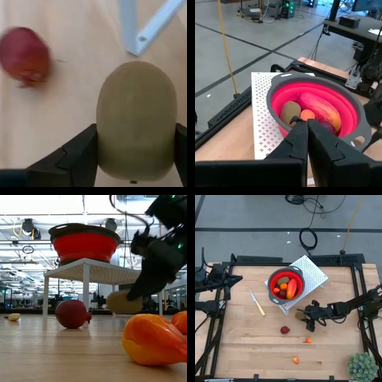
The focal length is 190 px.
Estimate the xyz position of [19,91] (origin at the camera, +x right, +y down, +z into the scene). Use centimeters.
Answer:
(-7.2, -0.2, 19.4)

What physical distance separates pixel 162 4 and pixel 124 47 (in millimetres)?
71

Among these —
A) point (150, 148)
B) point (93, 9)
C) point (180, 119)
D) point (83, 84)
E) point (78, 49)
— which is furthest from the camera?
point (93, 9)

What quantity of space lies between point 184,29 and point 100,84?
103 millimetres

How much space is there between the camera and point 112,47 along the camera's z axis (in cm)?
19.3

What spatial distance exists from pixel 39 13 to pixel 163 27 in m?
0.15

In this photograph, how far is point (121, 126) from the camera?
0.288ft

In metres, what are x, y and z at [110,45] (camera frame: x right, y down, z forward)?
(0.018, -0.050, 0.194)

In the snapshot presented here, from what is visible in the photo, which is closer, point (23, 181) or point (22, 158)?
point (23, 181)

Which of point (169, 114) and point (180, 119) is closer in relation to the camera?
point (169, 114)

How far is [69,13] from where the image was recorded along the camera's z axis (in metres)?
0.23

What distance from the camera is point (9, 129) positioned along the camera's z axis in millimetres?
177

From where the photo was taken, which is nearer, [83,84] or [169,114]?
[169,114]

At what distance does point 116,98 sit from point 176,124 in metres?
0.04

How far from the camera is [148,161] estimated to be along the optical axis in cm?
8.6

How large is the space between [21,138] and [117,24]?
149mm

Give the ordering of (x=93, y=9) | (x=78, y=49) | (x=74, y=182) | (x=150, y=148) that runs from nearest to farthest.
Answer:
(x=74, y=182)
(x=150, y=148)
(x=78, y=49)
(x=93, y=9)

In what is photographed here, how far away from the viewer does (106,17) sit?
8.41 inches

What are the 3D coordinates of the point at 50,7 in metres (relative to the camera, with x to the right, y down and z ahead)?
(-0.052, -0.105, 0.242)

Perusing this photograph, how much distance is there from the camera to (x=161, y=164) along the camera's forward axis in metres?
0.09

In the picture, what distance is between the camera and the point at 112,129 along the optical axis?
3.51 inches

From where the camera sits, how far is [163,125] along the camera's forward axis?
0.09 meters

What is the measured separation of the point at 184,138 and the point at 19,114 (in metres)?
0.15
